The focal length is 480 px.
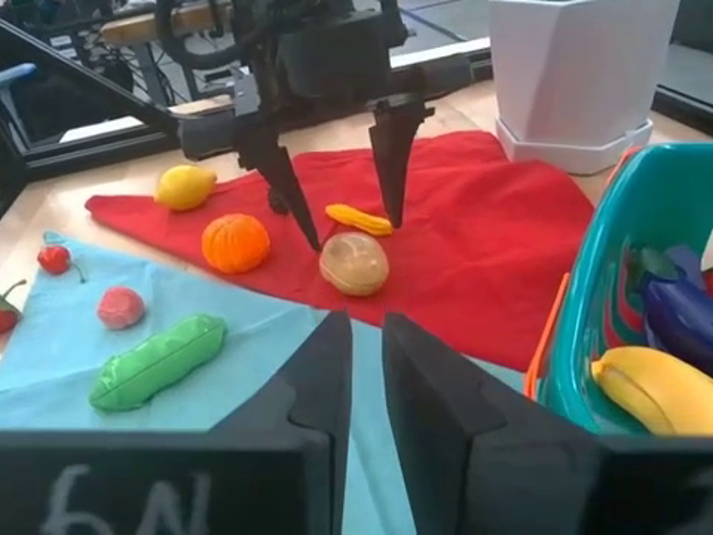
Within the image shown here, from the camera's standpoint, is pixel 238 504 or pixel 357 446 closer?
pixel 238 504

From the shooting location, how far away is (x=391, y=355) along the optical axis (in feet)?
0.32

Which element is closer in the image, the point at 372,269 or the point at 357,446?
the point at 357,446

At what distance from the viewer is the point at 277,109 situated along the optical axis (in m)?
0.29

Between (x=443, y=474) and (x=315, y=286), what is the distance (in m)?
0.28

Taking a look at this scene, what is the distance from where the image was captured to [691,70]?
2.78 m

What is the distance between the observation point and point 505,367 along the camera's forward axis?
277 millimetres

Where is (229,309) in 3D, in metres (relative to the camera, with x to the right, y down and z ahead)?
(-0.092, 0.030, 0.340)

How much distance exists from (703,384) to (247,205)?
1.191 feet

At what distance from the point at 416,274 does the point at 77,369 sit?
0.24 meters

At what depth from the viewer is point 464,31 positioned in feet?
12.00

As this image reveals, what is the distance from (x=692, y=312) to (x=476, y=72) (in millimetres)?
487

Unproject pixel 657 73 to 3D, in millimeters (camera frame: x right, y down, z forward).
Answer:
(240, -156, 402)

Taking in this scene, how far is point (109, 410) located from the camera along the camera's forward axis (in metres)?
0.28

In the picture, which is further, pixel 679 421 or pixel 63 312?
pixel 63 312

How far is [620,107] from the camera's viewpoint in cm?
40.1

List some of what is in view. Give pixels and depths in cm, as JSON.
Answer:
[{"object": "green pea pod", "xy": [158, 361], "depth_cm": 28.3}, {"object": "lemon", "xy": [186, 187], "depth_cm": 44.9}, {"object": "banana", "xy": [667, 390], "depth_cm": 21.7}, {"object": "eggplant", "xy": [703, 323], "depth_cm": 24.3}]

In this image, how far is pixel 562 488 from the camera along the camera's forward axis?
43mm
